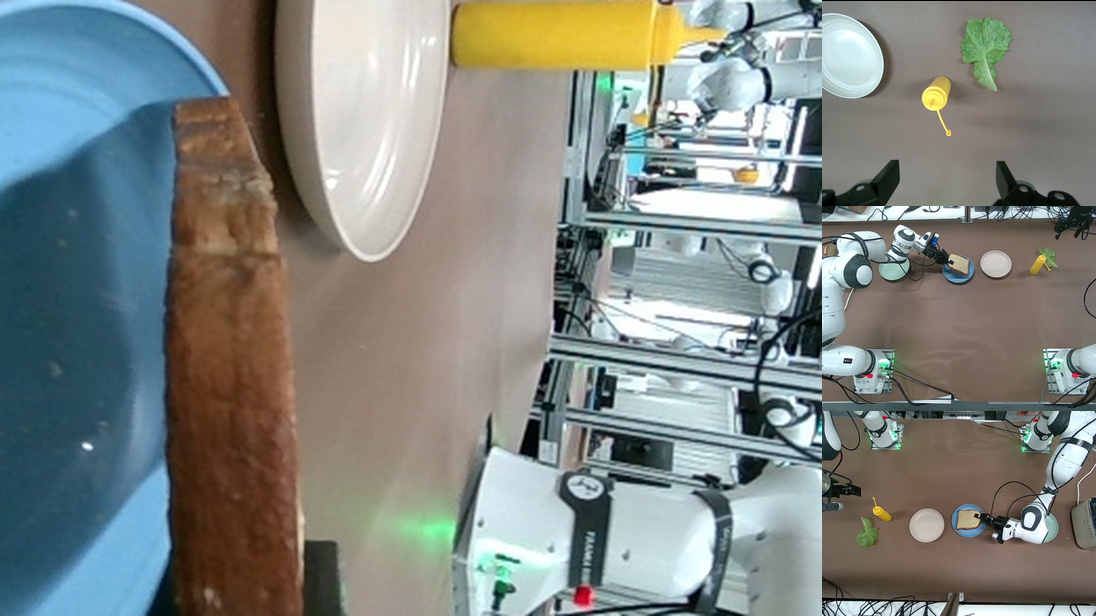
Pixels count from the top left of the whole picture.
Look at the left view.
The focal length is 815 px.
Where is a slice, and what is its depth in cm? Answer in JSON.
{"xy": [234, 401], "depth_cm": 11.7}
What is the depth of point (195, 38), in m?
0.28
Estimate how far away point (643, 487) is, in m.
0.88
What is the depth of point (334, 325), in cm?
43.9
